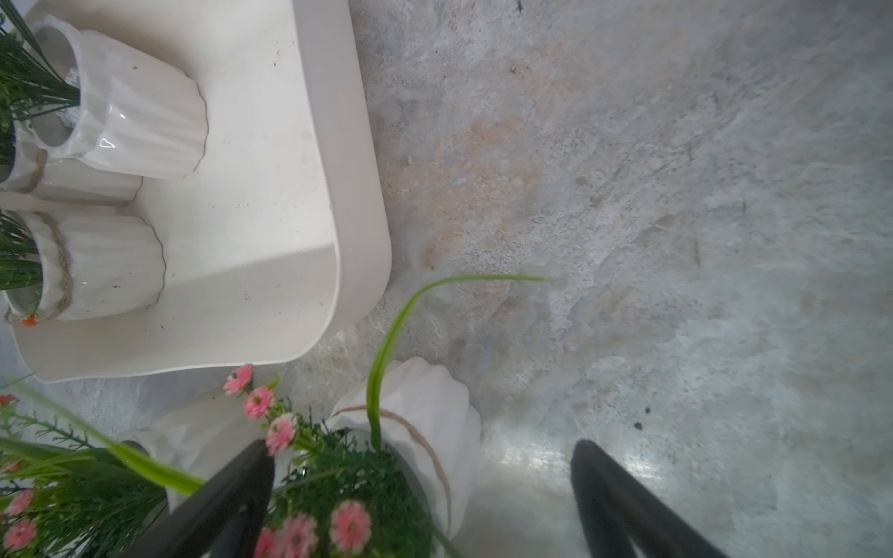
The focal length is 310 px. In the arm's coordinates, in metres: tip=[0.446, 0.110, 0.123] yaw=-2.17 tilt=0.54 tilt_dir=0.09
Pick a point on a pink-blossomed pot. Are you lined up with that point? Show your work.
Pink-blossomed pot: pixel (429, 415)
Going straight down, the gripper lands at: (492, 353)
Error right in the image ≈ -0.023 m
Error up in the image ≈ -0.018 m
Image right, in the arm's axes = (cos(yaw), sin(yaw)) = (cos(-2.17), sin(-2.17)) = (-0.564, -0.826)
Image up, in the arm's axes = (-sin(yaw), cos(yaw)) = (0.826, -0.564)
Move = error right × image right + error up × image up = -0.023 × (-0.564, -0.826) + (-0.018) × (0.826, -0.564) = (-0.002, 0.029) m
Target = tip + move = (0.446, 0.110) + (-0.002, 0.029) = (0.444, 0.139) m
Length of the move = √((-0.002)² + 0.029²) = 0.029 m
Lined up (within 0.02 m)? 0.029 ≥ 0.02, so no
